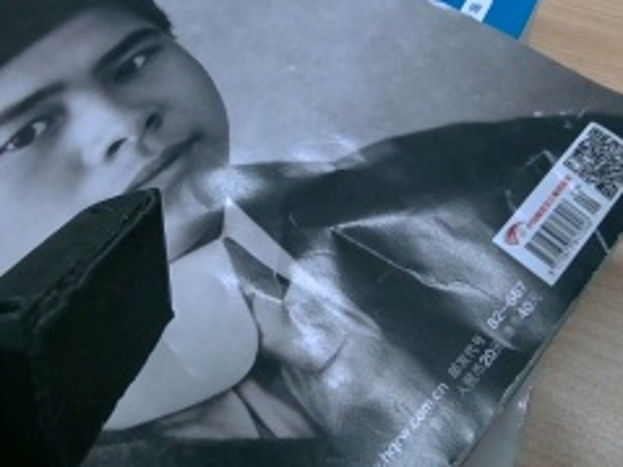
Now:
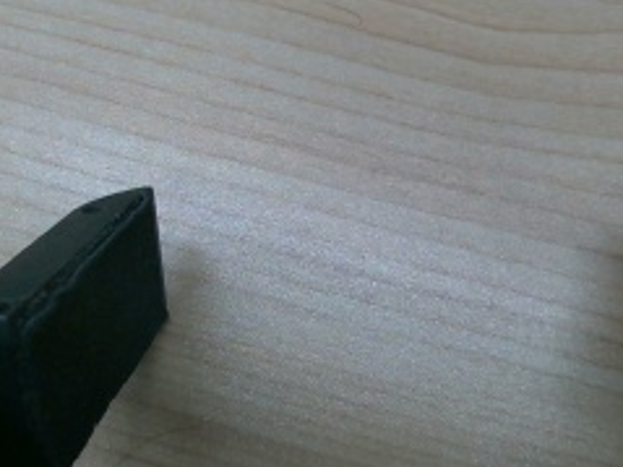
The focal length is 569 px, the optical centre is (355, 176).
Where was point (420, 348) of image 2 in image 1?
out of view
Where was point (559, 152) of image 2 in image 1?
out of view
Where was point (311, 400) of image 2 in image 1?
out of view
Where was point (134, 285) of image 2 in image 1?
on the gripper
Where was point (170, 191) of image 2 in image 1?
out of view
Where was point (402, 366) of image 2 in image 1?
out of view
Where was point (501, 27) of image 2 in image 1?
out of view
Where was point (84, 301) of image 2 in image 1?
on the gripper
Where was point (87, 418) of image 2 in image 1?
on the gripper
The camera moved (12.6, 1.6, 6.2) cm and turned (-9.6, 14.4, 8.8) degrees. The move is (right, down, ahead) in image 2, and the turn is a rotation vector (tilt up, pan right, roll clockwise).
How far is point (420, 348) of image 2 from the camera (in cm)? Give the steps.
Match in image 1: out of view, so can't triangulate
Estimated depth ≈ 9.7 cm
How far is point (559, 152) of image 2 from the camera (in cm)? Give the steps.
Match in image 1: out of view, so can't triangulate
Estimated depth ≈ 11.0 cm
